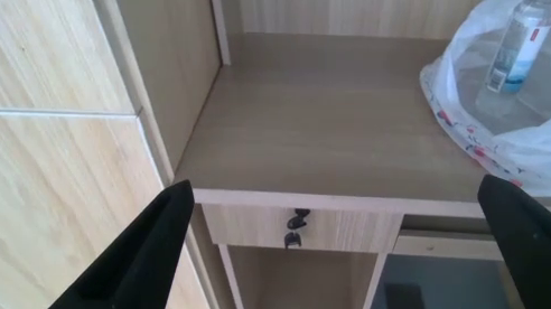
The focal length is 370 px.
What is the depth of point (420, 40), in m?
0.771
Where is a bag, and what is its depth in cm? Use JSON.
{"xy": [538, 143], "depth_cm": 42.9}
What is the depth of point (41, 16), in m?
0.332
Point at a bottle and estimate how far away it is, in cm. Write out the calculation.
Position in the image: (532, 19)
Opposite edges: (504, 34), (538, 51)
Apparent size = sqrt((538 - 504)^2 + (51 - 34)^2) = 38 px
Actual size: about 5.4 cm
Distance from the camera = focal length * actual size / apparent size = 370 * 5.4 / 38 = 52.6 cm
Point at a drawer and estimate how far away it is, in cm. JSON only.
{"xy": [341, 231], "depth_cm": 56.7}
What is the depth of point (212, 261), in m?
0.697
